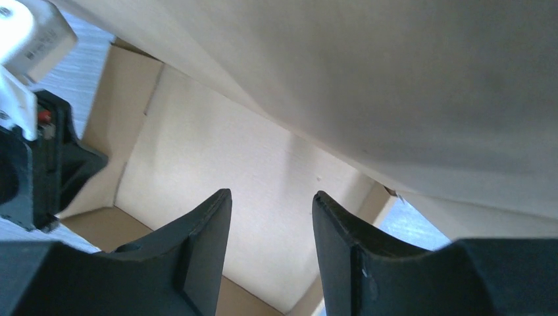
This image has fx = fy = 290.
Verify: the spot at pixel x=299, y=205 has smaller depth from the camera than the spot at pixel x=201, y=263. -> no
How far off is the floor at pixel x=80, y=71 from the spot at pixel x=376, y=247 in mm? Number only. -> 369
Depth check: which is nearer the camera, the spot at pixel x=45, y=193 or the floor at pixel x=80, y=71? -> spot at pixel x=45, y=193
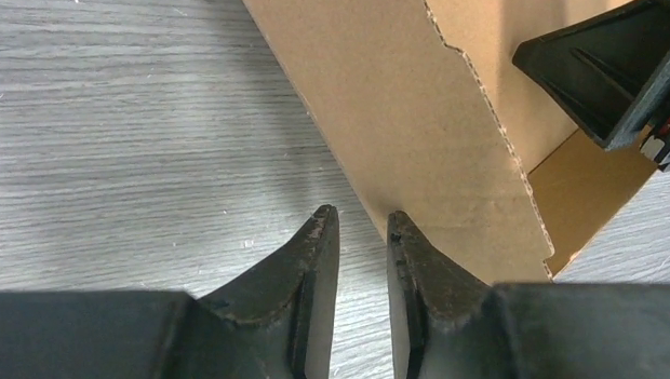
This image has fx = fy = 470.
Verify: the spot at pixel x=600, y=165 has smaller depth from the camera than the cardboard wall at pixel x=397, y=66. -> no
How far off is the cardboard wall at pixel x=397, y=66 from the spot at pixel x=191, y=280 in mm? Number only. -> 128
